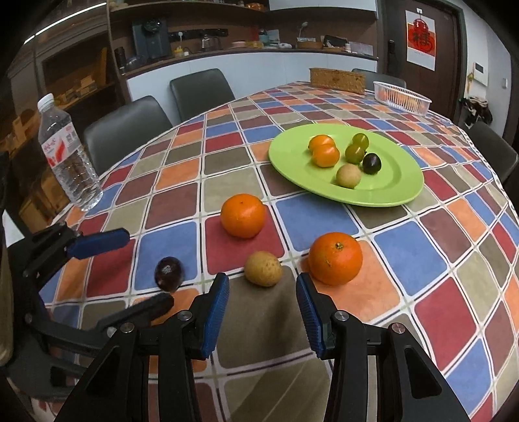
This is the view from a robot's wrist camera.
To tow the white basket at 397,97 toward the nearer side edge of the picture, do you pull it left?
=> No.
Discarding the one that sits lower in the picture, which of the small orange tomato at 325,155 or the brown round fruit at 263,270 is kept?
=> The small orange tomato.
